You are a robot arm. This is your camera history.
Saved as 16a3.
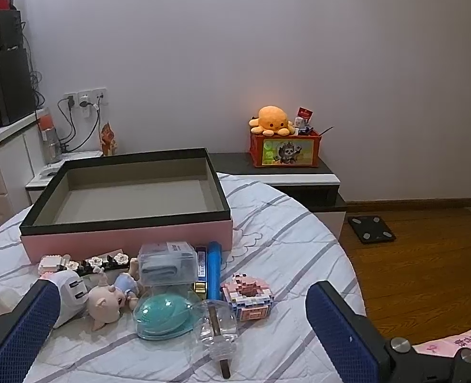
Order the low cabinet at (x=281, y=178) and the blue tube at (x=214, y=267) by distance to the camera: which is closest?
The blue tube.
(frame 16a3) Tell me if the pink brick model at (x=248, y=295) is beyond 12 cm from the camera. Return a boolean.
True
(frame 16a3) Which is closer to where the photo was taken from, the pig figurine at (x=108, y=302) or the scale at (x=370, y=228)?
The pig figurine.
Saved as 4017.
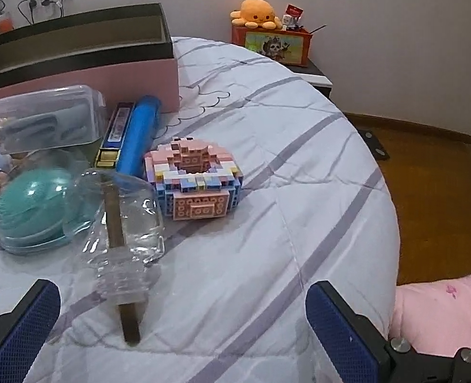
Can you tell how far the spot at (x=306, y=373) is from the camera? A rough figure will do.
10 cm.
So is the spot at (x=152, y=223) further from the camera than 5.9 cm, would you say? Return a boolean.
True
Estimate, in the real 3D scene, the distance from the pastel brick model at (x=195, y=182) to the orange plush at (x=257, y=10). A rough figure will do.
113 cm.
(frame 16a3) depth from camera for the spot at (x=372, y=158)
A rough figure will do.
168 cm.
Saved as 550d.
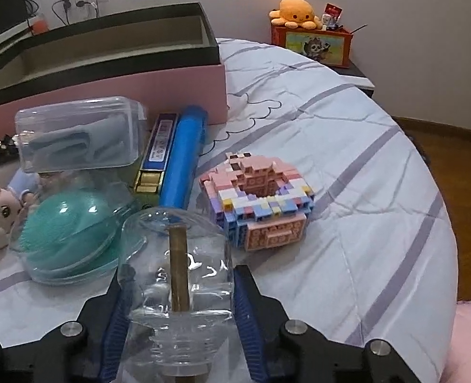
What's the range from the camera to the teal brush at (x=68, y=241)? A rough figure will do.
11 cm.
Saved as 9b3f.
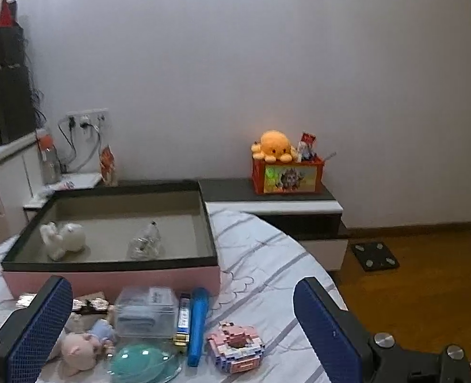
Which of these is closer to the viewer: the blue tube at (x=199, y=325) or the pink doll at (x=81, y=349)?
The pink doll.
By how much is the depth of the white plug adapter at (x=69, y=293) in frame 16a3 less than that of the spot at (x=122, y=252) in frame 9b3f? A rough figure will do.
17 cm.
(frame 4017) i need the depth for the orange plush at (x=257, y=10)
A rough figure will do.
102 cm.
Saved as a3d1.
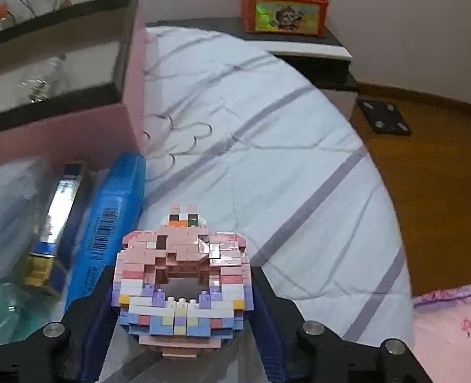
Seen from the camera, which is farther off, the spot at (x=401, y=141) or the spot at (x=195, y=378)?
The spot at (x=401, y=141).
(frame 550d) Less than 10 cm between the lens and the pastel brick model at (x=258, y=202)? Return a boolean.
False
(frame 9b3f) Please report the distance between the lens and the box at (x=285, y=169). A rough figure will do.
133 cm.
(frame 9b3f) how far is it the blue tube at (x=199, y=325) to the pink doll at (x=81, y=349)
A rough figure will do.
12 cm.
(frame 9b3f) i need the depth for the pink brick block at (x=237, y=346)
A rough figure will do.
26 cm.
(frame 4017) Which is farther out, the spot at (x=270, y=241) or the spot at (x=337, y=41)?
The spot at (x=337, y=41).
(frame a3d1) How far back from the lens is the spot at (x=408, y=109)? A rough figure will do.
147 cm.
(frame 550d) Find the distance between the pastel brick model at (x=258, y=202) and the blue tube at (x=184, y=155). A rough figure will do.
5 cm.
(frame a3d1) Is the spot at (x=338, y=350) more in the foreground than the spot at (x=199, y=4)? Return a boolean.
True
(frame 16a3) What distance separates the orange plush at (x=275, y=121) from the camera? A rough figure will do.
131 cm.
